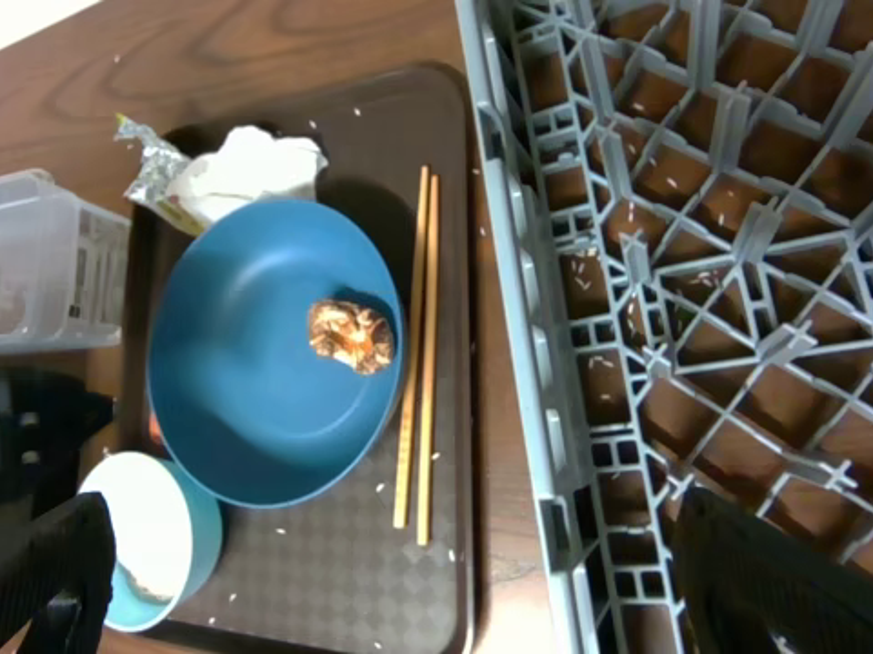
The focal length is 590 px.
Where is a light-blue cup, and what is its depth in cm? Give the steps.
Position in the image: (162, 509)
Opposite edges: (142, 455), (170, 610)
Size in pixels = √((170 − 142)² + (610 − 455)²) = 158 px
Actual size ≈ 11.6 cm
Distance = focal length × actual size ÷ size in pixels = 590 × 11.6 ÷ 158 = 43.3 cm
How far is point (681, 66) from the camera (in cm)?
34.1
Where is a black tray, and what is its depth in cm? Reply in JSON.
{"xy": [337, 587], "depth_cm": 38.8}
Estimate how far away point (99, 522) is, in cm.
8.7
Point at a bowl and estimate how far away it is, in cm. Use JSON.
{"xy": [271, 416], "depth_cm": 42.9}
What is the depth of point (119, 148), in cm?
55.2
